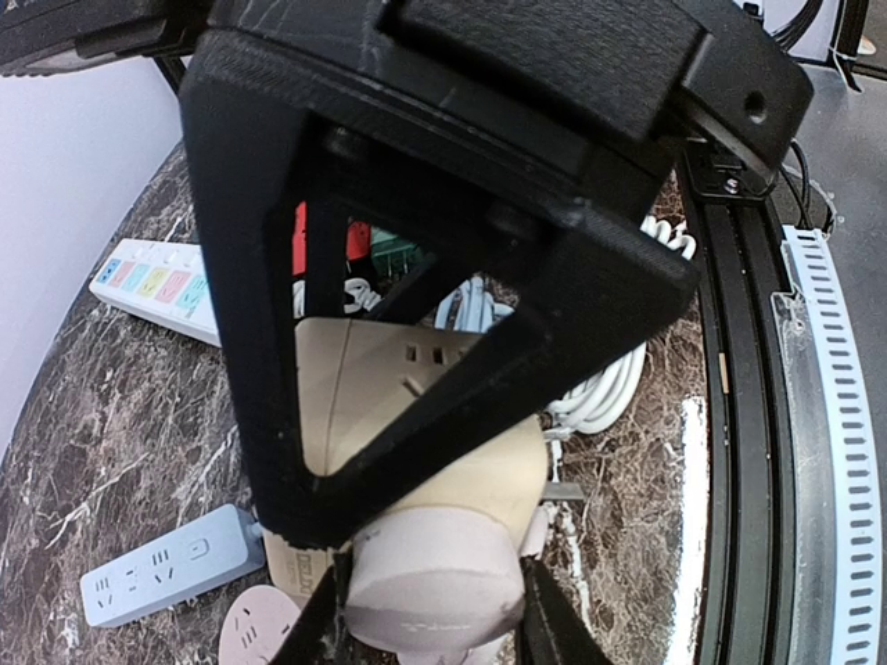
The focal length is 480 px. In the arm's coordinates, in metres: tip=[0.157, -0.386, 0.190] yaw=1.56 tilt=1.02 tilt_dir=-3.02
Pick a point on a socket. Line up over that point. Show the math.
Socket: at (214, 550)
Going straight down, the gripper lands at: (443, 586)
Offset right in the picture ≈ -0.184 m
Offset up in the picture ≈ 0.024 m
Picture right, in the arm's axes = (cos(yaw), sin(yaw)) = (cos(1.56), sin(1.56)) = (0.011, 1.000)
Picture up, in the arm's axes = (-sin(yaw), cos(yaw)) = (-1.000, 0.011)
Move = offset right × picture right + offset up × picture up = -0.184 × (0.011, 1.000) + 0.024 × (-1.000, 0.011) = (-0.026, -0.184) m
Target = tip + move = (0.157, -0.386) + (-0.026, -0.184) = (0.131, -0.570) m
Length of the move = √((-0.026)² + (-0.184)²) = 0.186 m
Lined up already (within 0.02 m)? 0.186 ≥ 0.02, so no
